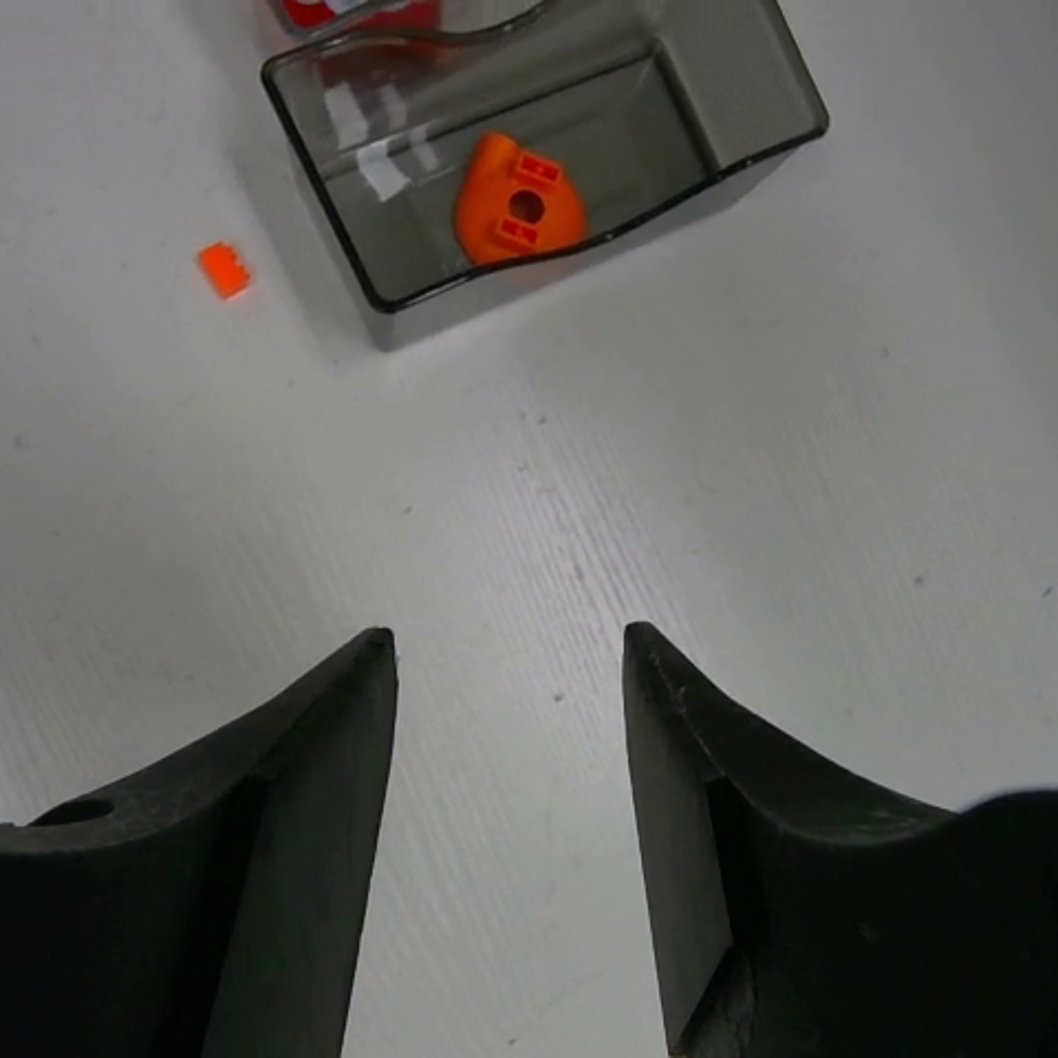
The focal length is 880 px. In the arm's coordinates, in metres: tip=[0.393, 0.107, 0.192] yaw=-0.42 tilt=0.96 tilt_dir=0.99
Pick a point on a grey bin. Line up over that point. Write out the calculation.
Grey bin: pixel (664, 104)
Where the gripper would land: (425, 622)
Gap right in the picture ~ 0.090 m
Gap up in the picture ~ 0.198 m
Picture right, in the arm's axes = (cos(yaw), sin(yaw)) = (cos(-0.42), sin(-0.42)) = (0.913, -0.408)
Picture up, in the arm's axes = (-sin(yaw), cos(yaw)) = (0.408, 0.913)
Move = gap right * picture right + gap up * picture up = 0.090 * (0.913, -0.408) + 0.198 * (0.408, 0.913) = (0.163, 0.144) m
Target = tip + move = (0.393, 0.107) + (0.163, 0.144) = (0.556, 0.251) m
Distance to move = sqrt(0.163**2 + 0.144**2) = 0.217 m
Lined up to begin with (within 0.02 m)? 0.217 >= 0.02, so no
